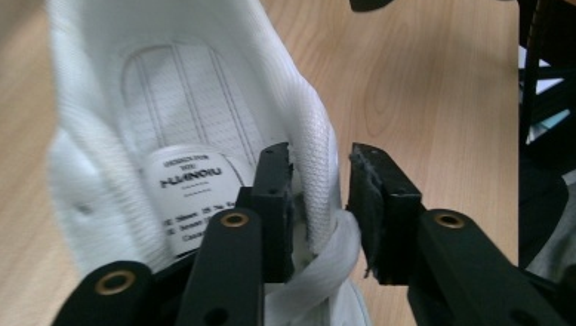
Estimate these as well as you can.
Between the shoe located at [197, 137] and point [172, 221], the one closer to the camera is point [172, 221].
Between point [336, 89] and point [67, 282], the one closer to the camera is point [67, 282].
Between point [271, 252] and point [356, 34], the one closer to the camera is point [271, 252].
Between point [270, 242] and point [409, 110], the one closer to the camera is point [270, 242].
